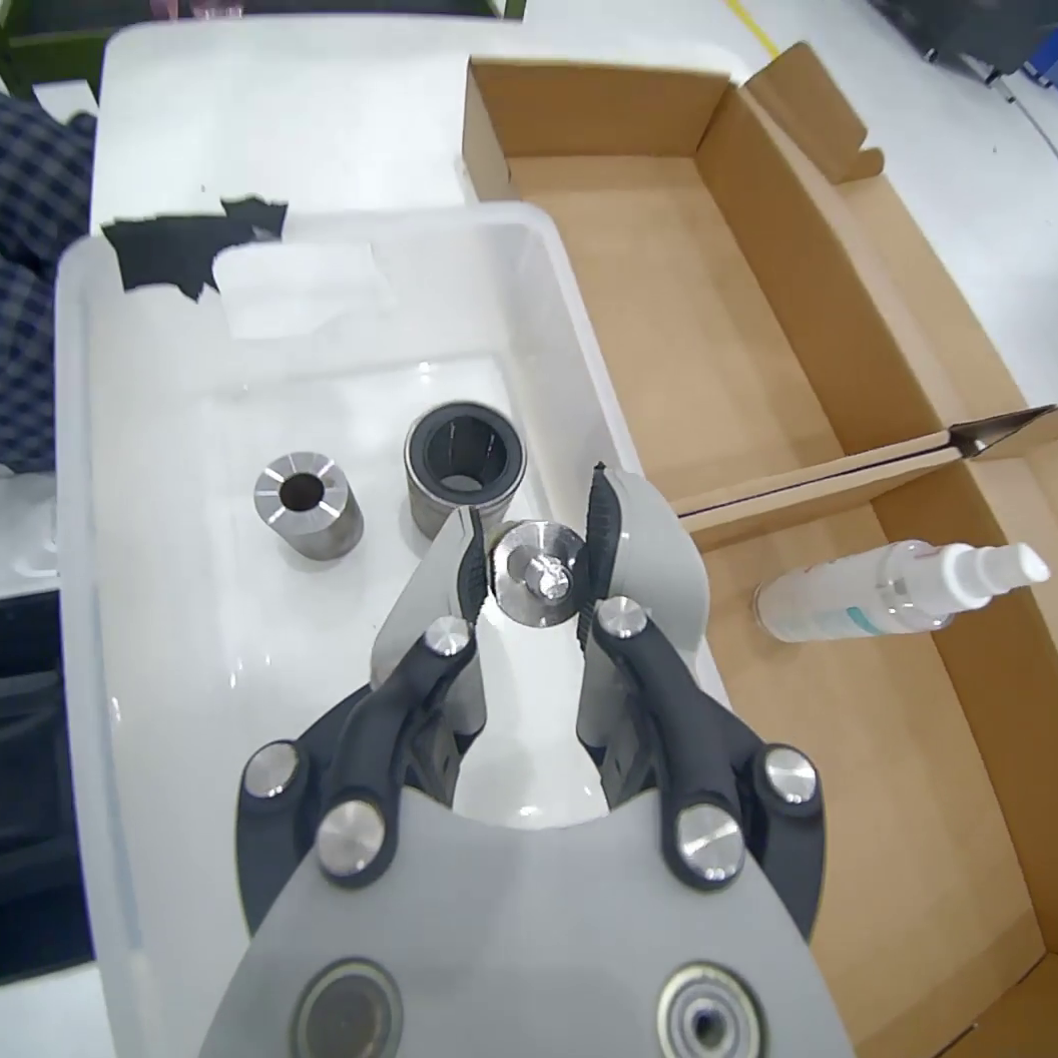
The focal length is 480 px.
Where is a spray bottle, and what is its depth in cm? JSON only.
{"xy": [890, 591], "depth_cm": 19.6}
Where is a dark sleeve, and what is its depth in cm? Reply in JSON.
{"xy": [462, 473], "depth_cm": 24.1}
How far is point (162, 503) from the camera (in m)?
0.232
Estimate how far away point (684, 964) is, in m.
0.047
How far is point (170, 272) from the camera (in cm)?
18.7
